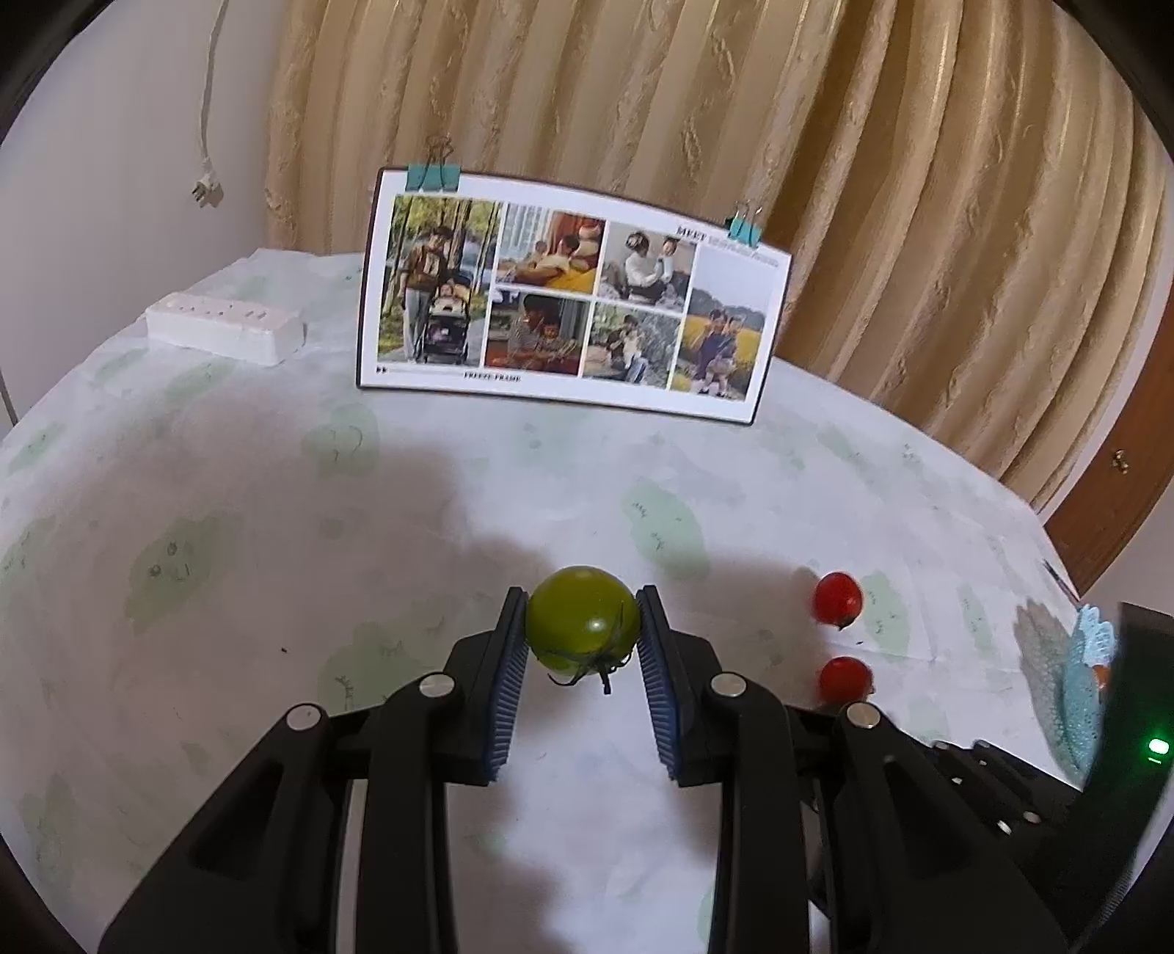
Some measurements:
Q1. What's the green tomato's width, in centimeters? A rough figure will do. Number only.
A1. 3

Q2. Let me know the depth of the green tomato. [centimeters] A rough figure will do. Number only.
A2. 10

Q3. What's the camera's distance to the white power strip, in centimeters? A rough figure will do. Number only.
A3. 24

